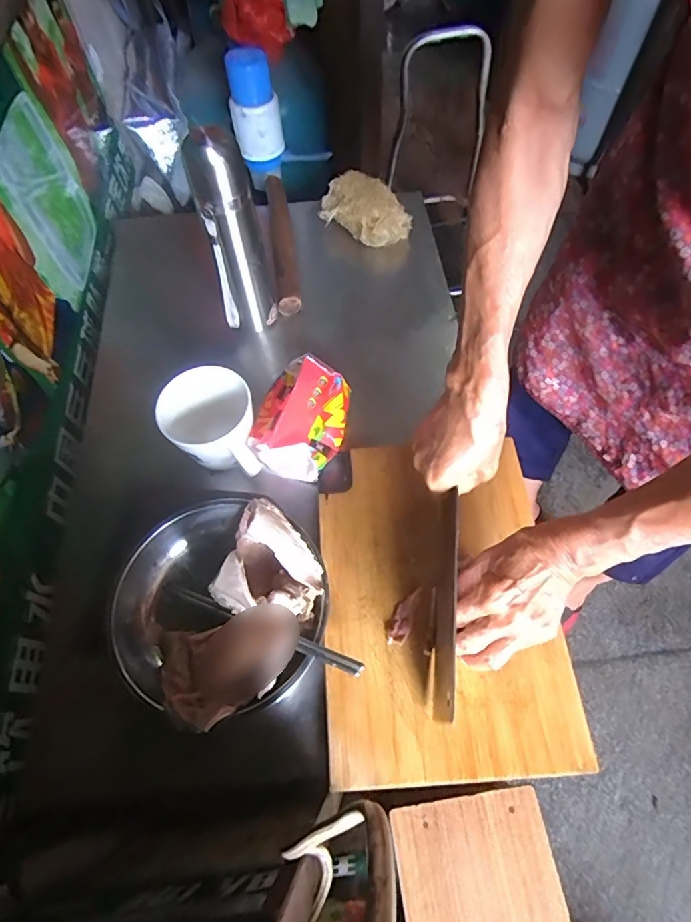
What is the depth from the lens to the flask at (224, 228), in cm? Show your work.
Edge pixels: (204, 127), (261, 333)
Physical size across the line of sight ≈ 25.7 cm
Size in the image = √((261 - 204)² + (333 - 127)²) = 214 px
Focal length ≈ 480 px
Distance = focal length × physical size / size in the image = 480 × 25.7 / 214 = 57.6 cm
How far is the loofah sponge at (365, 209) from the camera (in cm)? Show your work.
Edge pixels: (329, 186), (409, 234)
Physical size across the line of sight ≈ 14.2 cm
Size in the image = √((409 - 329)² + (234 - 186)²) = 93 px
Distance = focal length × physical size / size in the image = 480 × 14.2 / 93 = 73.3 cm
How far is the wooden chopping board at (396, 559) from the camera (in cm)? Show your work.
Edge pixels: (400, 445), (400, 789)
Physical size across the line of sight ≈ 34.3 cm
Size in the image = 789 - 445 = 344 px
Distance = focal length × physical size / size in the image = 480 × 34.3 / 344 = 47.9 cm
